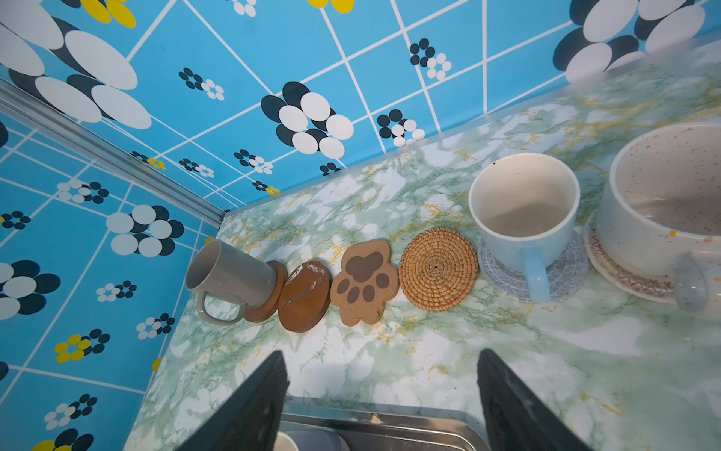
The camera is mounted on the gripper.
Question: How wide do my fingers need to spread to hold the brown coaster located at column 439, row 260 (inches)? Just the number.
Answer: 4.0

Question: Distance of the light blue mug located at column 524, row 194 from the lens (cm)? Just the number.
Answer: 26.1

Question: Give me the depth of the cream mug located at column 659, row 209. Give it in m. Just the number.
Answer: 0.239

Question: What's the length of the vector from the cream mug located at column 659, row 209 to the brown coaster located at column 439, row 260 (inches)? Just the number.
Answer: 8.6

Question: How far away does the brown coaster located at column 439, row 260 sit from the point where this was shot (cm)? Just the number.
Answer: 33.6

